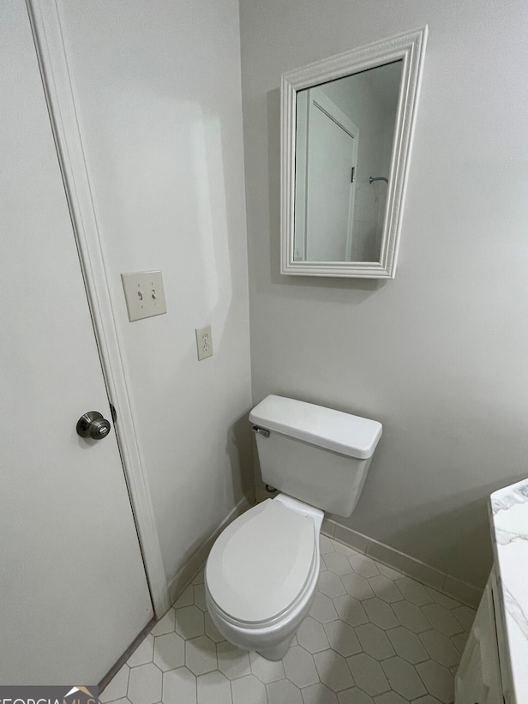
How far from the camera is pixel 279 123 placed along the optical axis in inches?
38.0

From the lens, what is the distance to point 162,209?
829mm

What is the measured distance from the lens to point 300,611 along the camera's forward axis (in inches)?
32.2

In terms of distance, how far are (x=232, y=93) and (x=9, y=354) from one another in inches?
40.3

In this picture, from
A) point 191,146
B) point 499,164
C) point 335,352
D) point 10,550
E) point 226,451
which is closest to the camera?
point 10,550

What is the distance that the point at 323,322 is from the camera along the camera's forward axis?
1095 millimetres

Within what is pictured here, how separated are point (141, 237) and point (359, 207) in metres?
0.68

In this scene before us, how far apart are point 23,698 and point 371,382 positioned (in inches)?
50.2

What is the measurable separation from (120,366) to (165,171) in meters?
0.55

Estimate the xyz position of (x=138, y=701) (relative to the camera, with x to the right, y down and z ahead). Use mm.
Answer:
(-391, 1088, 902)

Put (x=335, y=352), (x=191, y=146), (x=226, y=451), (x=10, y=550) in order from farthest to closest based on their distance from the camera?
(x=226, y=451), (x=335, y=352), (x=191, y=146), (x=10, y=550)

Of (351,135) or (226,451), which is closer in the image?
(351,135)

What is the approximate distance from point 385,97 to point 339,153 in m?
0.18

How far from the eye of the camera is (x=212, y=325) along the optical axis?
1083 mm

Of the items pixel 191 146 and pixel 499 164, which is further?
pixel 191 146

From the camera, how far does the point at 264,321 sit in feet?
4.02

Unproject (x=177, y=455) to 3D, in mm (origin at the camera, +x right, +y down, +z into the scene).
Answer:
(-307, 367, 1038)

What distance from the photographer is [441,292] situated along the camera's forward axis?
0.89 meters

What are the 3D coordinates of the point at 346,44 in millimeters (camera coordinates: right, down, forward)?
(229, -853, 836)

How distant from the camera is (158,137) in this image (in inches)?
30.9

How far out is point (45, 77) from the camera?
1.85 feet

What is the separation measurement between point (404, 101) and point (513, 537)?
1061 millimetres

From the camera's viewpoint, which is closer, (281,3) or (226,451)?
(281,3)
